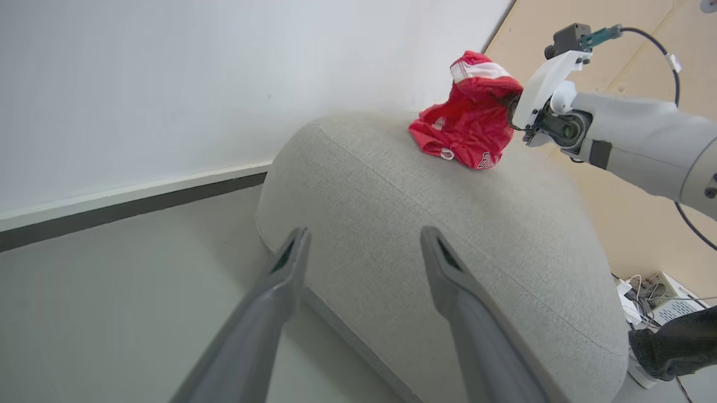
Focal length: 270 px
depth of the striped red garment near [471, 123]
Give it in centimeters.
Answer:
39.7 cm.
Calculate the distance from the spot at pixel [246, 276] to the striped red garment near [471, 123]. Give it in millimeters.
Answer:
481 mm.
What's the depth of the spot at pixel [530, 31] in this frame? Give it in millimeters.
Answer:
1131 mm.
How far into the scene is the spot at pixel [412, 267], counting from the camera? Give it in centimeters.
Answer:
33.5 cm.
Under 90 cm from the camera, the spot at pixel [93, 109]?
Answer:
Yes.
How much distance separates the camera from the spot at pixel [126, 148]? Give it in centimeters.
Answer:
44.1 cm.
